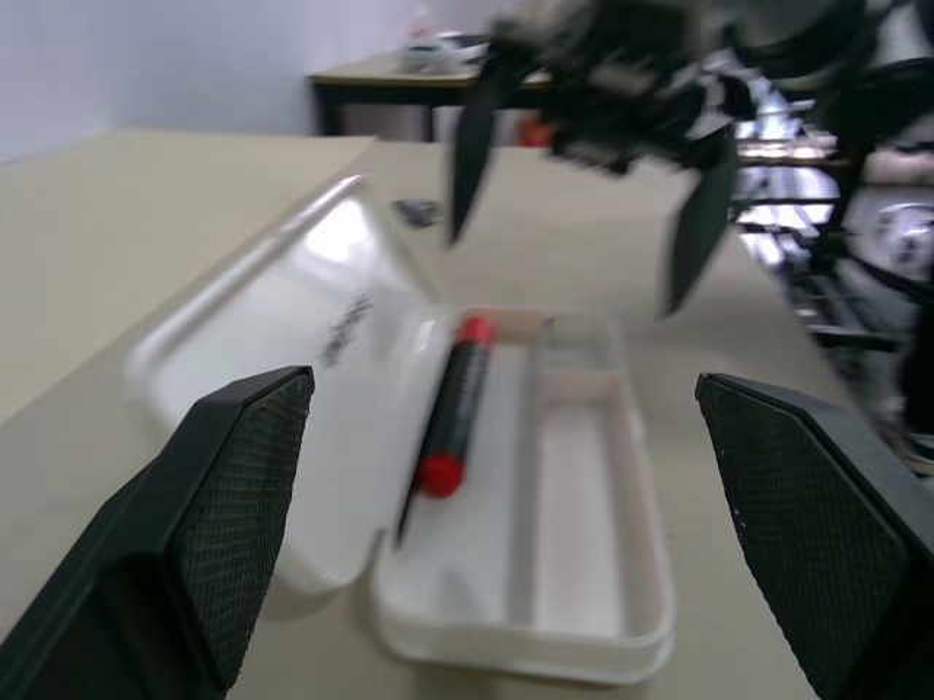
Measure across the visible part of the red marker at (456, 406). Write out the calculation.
Real span ≈ 1.9 cm
Edge pixels: (436, 402), (476, 411)
Span in pixels = sqrt((476 - 436)^2 + (411 - 402)^2) = 41 px
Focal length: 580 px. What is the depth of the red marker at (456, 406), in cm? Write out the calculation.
Depth = focal length * real span / span in pixels = 580 * 1.9 / 41 = 26.9 cm
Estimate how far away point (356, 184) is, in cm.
26.9
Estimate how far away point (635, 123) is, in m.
0.225
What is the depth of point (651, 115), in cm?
22.1
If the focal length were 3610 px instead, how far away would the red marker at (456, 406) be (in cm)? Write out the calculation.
Depth = focal length * real span / span in pixels = 3610 * 1.9 / 41 = 167.3 cm
